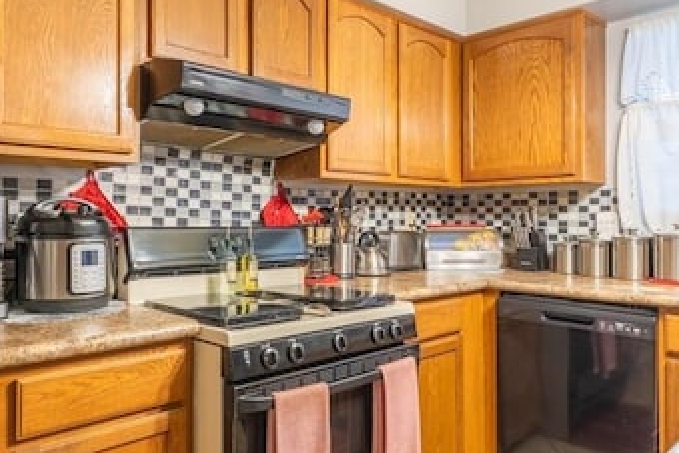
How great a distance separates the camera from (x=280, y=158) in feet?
8.09

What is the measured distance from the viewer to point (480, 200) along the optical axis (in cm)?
325

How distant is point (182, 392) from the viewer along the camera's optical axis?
147cm

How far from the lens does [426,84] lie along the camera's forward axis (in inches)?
110

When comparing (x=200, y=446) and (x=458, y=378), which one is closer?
(x=200, y=446)

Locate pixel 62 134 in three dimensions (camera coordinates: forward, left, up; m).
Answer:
(1.57, 0.79, 0.26)

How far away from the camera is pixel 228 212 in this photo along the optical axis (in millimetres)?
2334

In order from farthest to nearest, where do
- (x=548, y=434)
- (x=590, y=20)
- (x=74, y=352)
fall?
(x=590, y=20) > (x=548, y=434) > (x=74, y=352)

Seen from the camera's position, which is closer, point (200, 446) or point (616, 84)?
point (200, 446)

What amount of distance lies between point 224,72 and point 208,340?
2.68 feet

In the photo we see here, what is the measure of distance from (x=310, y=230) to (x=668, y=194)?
161 cm

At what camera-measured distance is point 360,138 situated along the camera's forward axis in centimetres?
246

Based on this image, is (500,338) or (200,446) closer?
(200,446)

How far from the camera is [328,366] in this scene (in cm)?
163

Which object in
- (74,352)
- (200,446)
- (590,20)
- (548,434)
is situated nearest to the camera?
(74,352)

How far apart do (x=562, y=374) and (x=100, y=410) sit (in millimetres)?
1663

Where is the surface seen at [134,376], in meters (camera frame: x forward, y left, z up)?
(1.37, 0.50, -0.36)

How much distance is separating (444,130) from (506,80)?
14.8 inches

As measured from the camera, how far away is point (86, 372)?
128 centimetres

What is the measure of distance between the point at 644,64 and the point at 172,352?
244 cm

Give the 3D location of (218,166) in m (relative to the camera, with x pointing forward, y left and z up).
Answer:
(2.30, 0.50, 0.25)

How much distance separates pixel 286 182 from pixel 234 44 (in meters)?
0.72

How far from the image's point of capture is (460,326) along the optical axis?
2.33 metres
